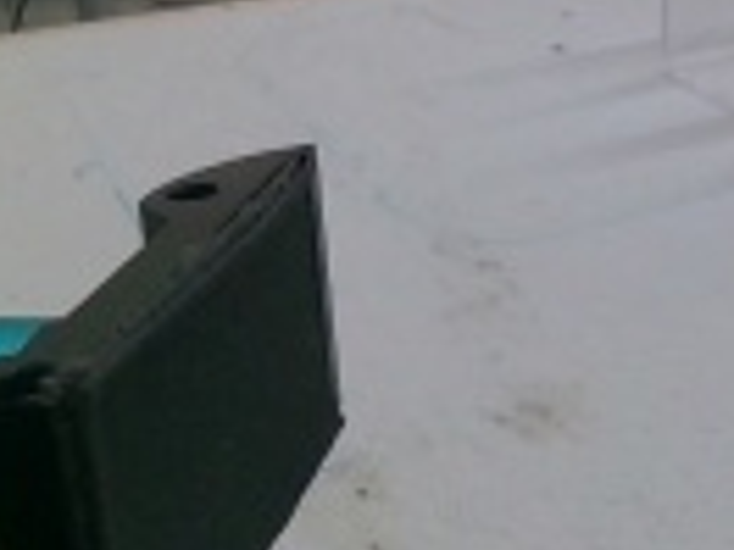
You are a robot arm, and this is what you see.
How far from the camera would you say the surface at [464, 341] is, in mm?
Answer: roughly 248 millimeters
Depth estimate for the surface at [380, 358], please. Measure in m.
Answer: roughly 0.246 meters
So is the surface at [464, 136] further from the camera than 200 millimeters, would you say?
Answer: yes
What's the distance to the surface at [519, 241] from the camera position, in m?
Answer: roughly 0.282 meters
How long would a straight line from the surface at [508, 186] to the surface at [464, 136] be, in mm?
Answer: roughly 33 millimeters
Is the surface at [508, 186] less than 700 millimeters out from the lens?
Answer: yes
